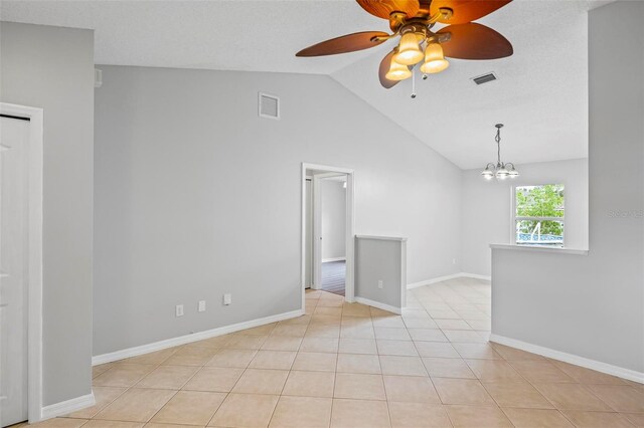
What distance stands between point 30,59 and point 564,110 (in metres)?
5.61

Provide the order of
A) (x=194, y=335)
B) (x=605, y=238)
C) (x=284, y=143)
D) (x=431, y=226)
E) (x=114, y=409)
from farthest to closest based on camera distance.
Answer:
1. (x=431, y=226)
2. (x=284, y=143)
3. (x=194, y=335)
4. (x=605, y=238)
5. (x=114, y=409)

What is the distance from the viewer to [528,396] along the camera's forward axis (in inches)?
95.3

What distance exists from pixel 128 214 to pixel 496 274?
380cm

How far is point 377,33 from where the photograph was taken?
1827 millimetres

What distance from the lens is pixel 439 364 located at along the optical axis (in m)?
2.95

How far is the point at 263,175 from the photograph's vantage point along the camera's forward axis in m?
4.02

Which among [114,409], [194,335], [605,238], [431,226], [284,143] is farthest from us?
[431,226]

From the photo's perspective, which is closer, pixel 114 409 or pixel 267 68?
pixel 114 409

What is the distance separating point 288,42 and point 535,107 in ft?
11.3

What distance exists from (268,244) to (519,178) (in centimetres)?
530

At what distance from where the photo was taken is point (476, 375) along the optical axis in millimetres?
2744

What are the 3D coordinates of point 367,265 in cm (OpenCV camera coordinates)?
(69, 79, 493)

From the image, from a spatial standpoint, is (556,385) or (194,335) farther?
(194,335)

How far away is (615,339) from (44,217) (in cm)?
448

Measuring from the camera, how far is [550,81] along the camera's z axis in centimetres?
382

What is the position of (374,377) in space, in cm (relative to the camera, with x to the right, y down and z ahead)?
(44, 136, 271)

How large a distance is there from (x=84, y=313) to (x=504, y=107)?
17.2 feet

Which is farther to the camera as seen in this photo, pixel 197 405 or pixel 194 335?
pixel 194 335

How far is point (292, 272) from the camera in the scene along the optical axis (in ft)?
14.1

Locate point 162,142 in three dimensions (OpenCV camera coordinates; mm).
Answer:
(-1599, -721, 3256)

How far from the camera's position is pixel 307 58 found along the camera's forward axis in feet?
12.1

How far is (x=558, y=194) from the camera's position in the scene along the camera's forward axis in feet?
19.7
